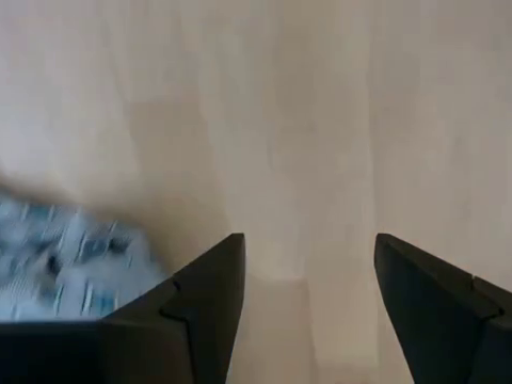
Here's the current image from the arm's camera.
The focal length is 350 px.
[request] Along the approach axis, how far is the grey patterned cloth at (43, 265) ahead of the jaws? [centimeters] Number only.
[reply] 6.1
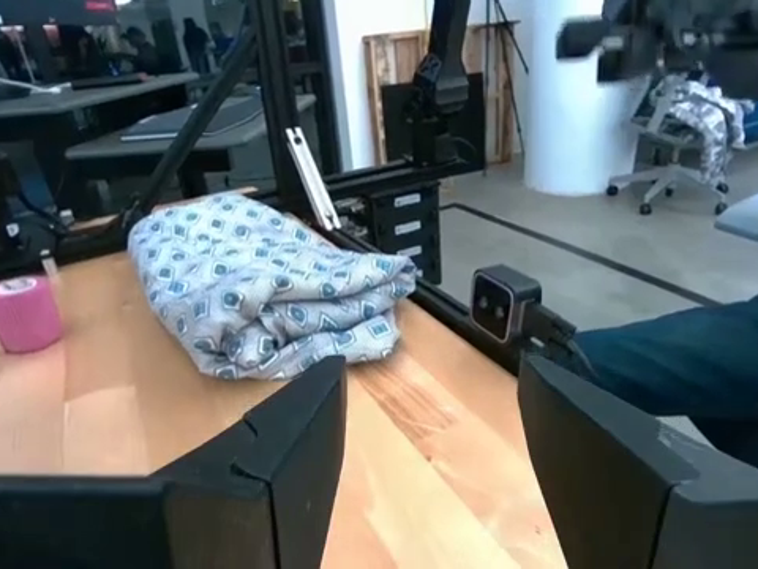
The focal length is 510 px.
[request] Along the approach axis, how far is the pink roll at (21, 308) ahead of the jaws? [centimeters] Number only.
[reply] 28.6
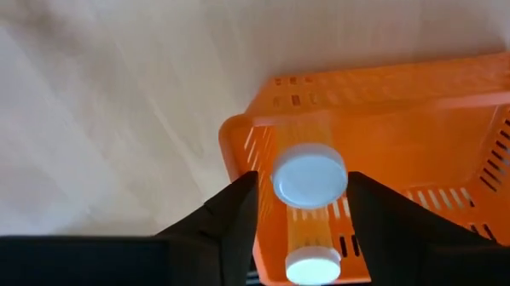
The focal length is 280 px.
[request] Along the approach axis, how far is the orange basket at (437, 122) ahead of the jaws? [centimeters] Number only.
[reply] 5.4
